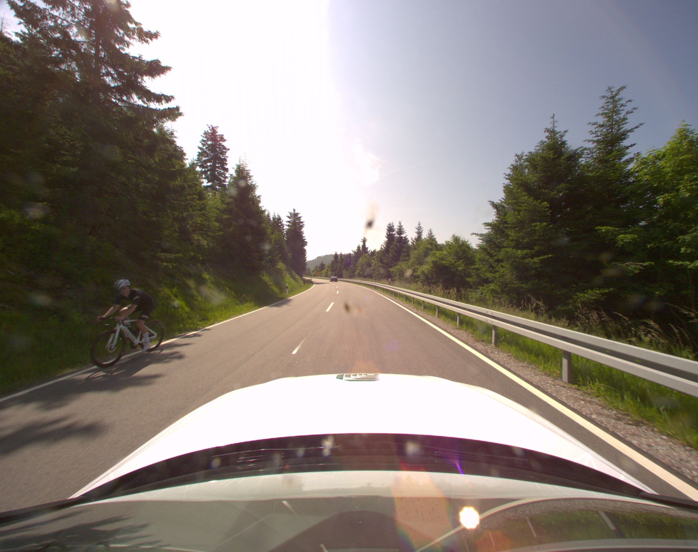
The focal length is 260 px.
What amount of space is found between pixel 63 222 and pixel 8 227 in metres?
1.66

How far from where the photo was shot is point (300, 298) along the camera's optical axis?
19.3m

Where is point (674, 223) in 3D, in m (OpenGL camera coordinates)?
(11.57, 1.82, -9.41)

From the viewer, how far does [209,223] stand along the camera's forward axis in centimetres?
1971

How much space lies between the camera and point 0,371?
448 cm

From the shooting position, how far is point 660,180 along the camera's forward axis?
9166 mm

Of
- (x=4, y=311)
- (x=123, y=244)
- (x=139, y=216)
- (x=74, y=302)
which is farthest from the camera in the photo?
(x=123, y=244)

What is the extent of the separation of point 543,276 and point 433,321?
643 cm

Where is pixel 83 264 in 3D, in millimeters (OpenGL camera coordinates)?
(-9220, 350, -8915)

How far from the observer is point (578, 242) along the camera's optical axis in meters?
10.7

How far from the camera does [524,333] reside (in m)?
4.63

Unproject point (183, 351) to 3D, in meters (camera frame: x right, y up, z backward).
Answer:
(-3.72, -1.66, -5.71)

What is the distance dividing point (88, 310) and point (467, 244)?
1178 inches

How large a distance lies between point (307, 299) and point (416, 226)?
125 ft

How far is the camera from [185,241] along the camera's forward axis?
1832 centimetres

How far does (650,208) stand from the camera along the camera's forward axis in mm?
9724

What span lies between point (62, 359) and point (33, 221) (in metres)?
6.35

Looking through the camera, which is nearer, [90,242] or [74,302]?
[74,302]

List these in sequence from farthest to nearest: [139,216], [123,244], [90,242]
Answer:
[123,244], [139,216], [90,242]

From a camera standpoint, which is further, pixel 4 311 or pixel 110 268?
pixel 110 268

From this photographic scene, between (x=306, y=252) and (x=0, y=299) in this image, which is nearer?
(x=0, y=299)

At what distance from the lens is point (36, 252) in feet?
26.1

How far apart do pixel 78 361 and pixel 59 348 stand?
1.74 metres
